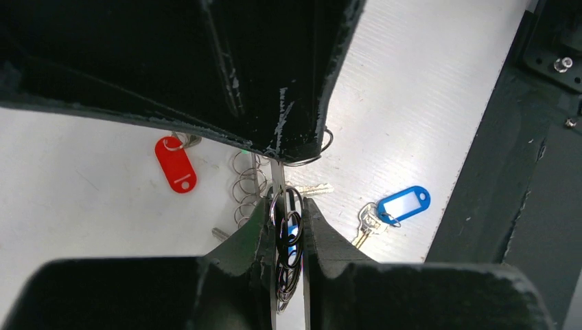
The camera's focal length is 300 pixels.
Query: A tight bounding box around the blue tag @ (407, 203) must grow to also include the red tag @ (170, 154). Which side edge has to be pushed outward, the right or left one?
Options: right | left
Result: left
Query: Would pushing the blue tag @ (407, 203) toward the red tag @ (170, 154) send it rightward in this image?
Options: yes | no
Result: no
